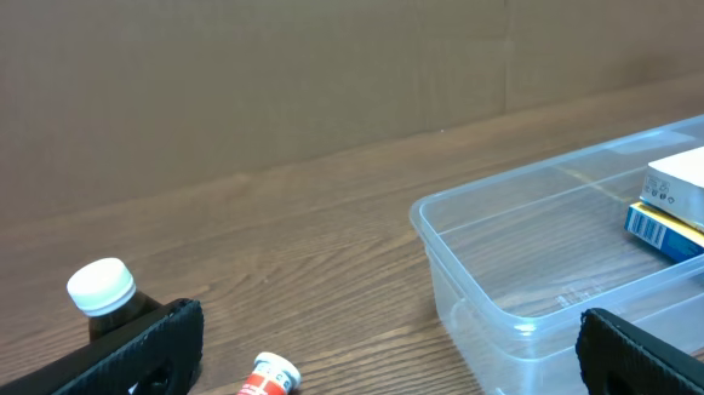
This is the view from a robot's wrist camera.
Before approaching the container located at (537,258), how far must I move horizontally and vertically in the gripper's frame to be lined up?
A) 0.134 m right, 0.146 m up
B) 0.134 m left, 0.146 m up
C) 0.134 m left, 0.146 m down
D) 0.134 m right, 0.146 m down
D)
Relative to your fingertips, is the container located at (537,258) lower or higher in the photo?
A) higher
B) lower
A)
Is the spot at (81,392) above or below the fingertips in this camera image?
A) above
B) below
B)
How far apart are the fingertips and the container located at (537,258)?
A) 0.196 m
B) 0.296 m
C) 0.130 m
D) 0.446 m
B)
